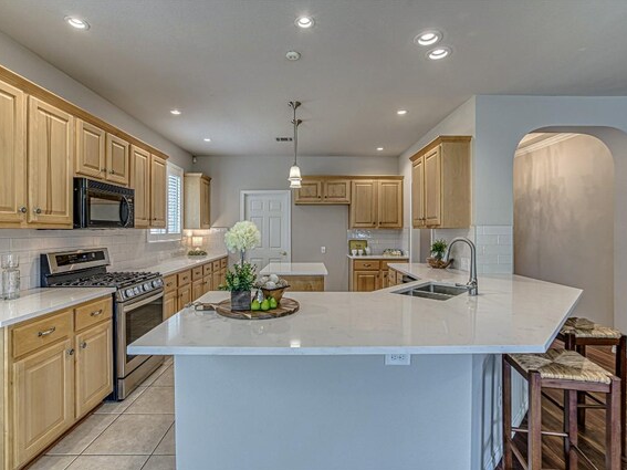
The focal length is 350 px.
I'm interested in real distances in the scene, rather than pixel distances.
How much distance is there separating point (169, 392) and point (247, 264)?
195cm

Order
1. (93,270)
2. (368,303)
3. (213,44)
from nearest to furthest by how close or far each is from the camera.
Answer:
(368,303) < (213,44) < (93,270)

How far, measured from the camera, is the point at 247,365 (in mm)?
1670

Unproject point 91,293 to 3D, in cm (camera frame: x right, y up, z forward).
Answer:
(-163, -43, 253)

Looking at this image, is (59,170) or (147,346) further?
(59,170)

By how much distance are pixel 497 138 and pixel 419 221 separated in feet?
4.31

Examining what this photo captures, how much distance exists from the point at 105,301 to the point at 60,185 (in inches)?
37.0

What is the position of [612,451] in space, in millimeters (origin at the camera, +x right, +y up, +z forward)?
(1408, -1022, 1637)

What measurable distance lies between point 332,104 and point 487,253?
90.5 inches

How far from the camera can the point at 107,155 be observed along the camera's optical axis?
124 inches

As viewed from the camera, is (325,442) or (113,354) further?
(113,354)

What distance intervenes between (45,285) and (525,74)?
4418 mm

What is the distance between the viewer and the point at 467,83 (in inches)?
128

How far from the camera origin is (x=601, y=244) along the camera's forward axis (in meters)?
4.34

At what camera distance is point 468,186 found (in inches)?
145

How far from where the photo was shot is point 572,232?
15.6 ft

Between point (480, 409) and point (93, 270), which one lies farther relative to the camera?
point (93, 270)

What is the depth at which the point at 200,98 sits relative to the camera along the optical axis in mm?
3641

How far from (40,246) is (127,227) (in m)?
0.75

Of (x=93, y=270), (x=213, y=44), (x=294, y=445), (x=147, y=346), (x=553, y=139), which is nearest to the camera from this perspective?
(x=147, y=346)

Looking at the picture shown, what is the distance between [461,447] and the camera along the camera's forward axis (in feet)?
5.68

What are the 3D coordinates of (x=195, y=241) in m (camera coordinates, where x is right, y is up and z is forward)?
(-2.19, -0.12, 6.39)

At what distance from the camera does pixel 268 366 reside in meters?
1.68
